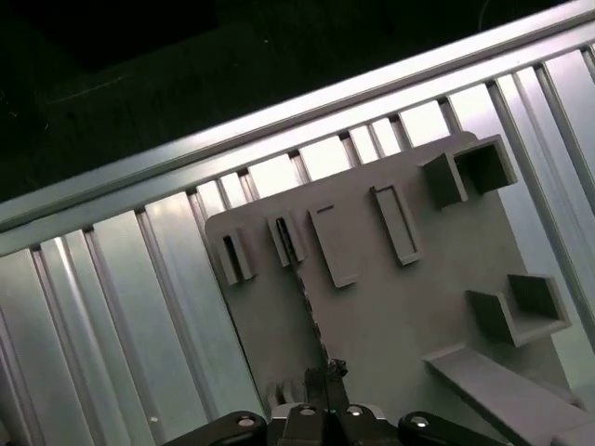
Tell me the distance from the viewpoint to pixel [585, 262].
Approximately 10.6 in.
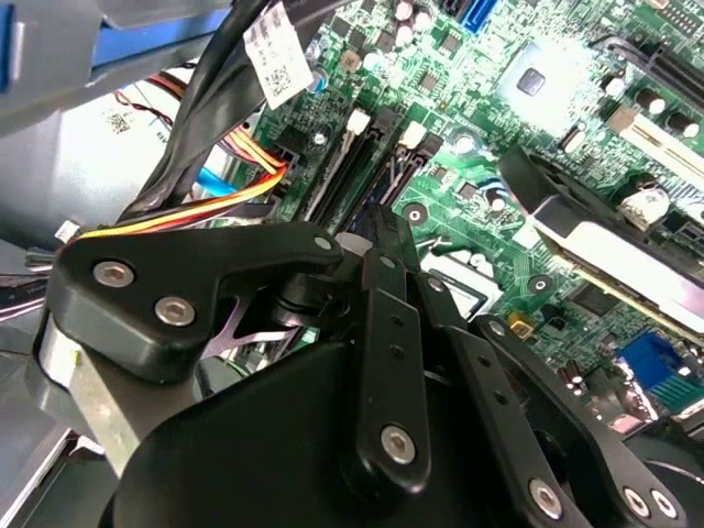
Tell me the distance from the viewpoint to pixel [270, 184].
Approximately 6.5 in.
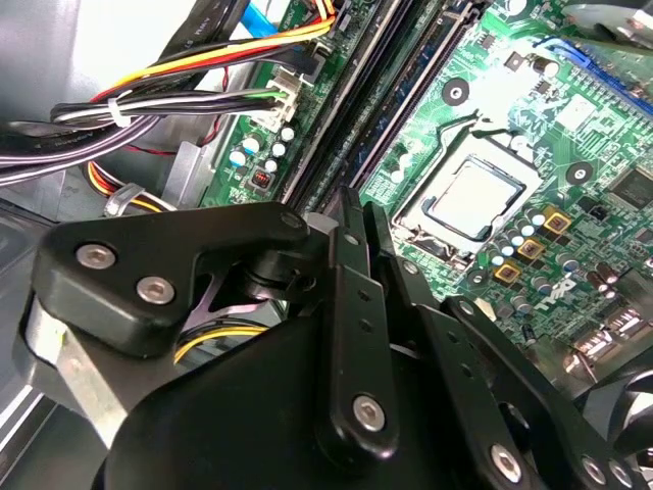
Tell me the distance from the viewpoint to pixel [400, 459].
Approximately 2.7 in.
